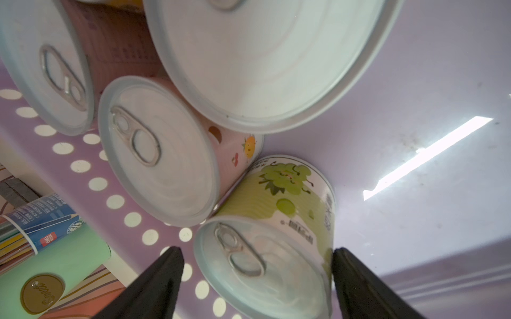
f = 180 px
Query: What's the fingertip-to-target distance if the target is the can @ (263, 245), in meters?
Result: 0.020
